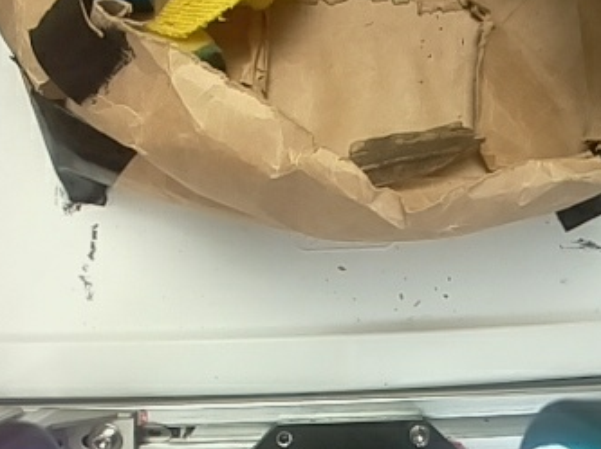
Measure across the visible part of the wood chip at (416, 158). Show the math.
Actual span ≈ 2.3 cm
Edge pixels: (411, 131), (420, 177)
Span in pixels = √((420 − 411)² + (177 − 131)²) = 47 px
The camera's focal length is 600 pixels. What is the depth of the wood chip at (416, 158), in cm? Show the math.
Distance from the camera = focal length × actual span / span in pixels = 600 × 2.3 / 47 = 29.4 cm
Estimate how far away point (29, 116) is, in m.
0.296
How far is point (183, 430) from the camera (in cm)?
29.0
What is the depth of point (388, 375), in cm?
29.0
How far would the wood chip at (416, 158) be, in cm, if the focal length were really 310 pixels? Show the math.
Distance from the camera = focal length × actual span / span in pixels = 310 × 2.3 / 47 = 15.2 cm
